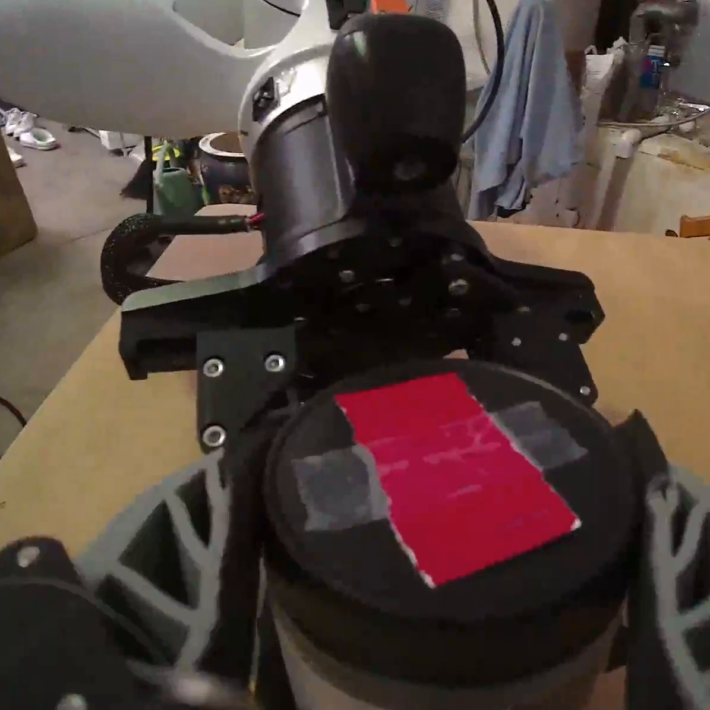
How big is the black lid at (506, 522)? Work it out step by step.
True span ~ 5.9 cm
Endpoints: (269, 522), (640, 522)
Span in the image = 640 - 269 = 371 px
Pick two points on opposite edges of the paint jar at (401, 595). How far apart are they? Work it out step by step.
True span ~ 5.7 cm
Endpoints: (267, 595), (625, 595)
Span in the image = 625 - 267 = 358 px
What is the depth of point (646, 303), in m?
0.314
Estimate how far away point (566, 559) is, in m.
0.082
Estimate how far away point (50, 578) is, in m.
0.067
